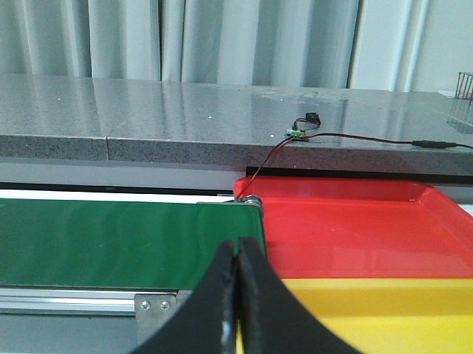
Input: Should you shift left or right to be lined up with the red plastic tray near [332, 228]?
Output: right
Input: How far does the arm still need to advance before the fingertips are even with the red plastic tray near [332, 228]?
Output: about 361 mm
Input: need to line up on the yellow plastic tray near [417, 316], how much each way
Output: 176 mm to the right, 193 mm down
Input: In gripper-forward terms, how far away is the yellow plastic tray near [417, 316] from the tips?
Output: about 190 mm
